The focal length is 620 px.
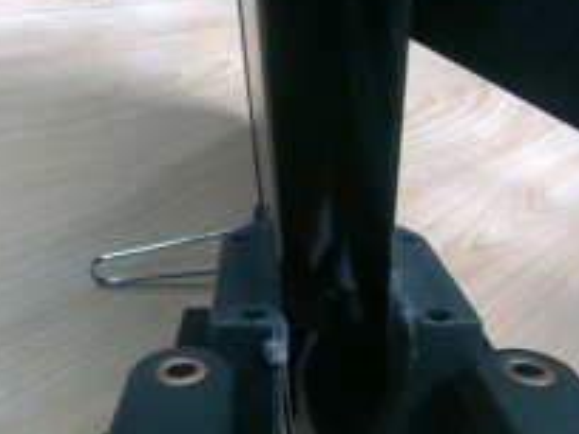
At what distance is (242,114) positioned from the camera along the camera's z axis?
0.394 meters

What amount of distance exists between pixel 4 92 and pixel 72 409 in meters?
0.216

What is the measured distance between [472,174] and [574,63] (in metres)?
0.973

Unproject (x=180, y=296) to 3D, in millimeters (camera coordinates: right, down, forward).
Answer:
(-46, 33, 254)

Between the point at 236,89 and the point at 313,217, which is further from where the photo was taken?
the point at 236,89

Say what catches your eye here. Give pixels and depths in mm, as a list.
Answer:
- board (327, 171): 73 mm

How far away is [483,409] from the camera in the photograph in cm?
7.0

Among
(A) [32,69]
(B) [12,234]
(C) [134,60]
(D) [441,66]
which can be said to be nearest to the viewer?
(B) [12,234]

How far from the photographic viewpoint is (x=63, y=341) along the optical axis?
220 millimetres

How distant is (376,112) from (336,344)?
1.26 inches

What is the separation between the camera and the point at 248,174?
1.120ft

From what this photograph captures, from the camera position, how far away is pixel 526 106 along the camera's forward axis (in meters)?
0.533

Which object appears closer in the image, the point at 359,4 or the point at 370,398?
the point at 359,4

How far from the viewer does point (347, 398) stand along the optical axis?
0.085m

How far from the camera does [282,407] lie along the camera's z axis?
81 millimetres

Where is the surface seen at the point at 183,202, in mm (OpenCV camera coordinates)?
(-53, -7, 306)

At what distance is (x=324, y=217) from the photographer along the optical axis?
76 mm

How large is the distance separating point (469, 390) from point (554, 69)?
1.329m
